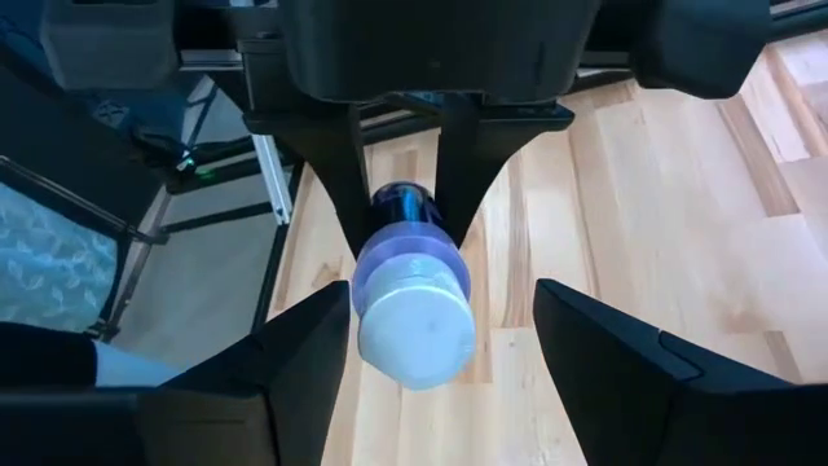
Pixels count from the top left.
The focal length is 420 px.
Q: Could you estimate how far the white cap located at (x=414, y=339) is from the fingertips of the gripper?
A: approx 1.7 centimetres
